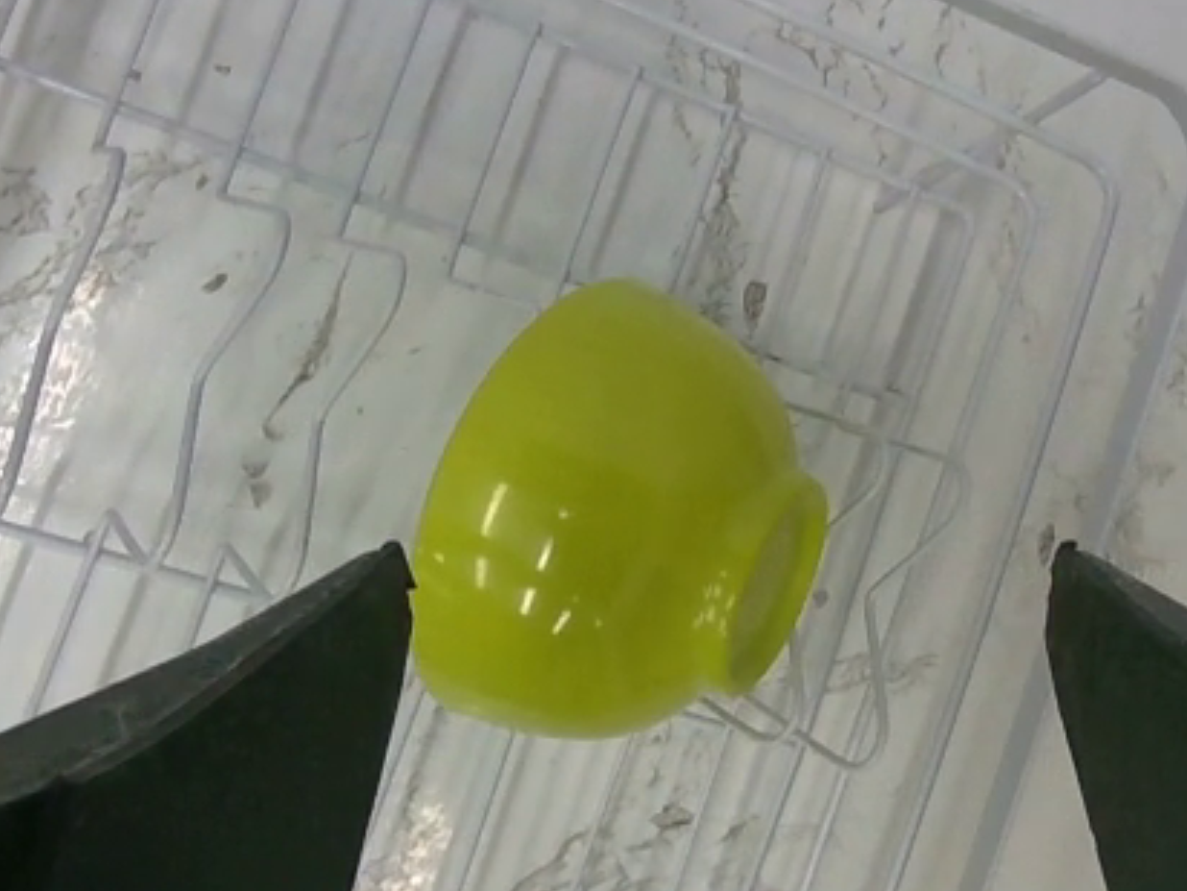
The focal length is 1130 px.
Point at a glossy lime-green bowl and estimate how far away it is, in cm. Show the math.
Location: (623, 520)
Endpoints: (555, 733), (694, 315)
Size in pixels = √((694 − 555)² + (733 − 315)²) = 441 px
Physical size ≈ 9.7 cm
Distance = focal length × physical size / size in pixels = 1130 × 9.7 / 441 = 24.9 cm
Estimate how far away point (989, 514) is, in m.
0.374
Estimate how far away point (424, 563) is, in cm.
22.4
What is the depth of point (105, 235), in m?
0.306
